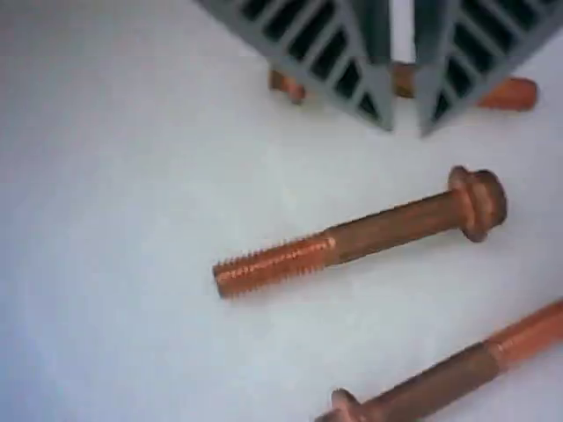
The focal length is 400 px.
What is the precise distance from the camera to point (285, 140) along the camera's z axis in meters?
0.206

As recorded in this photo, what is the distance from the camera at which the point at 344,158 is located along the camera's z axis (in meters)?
0.203

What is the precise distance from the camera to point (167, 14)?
0.654ft

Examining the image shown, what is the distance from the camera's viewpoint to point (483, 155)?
7.69 inches

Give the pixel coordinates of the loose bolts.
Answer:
(361,232)

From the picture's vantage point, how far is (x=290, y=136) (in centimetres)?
20.6

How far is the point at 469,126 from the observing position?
19.4 centimetres
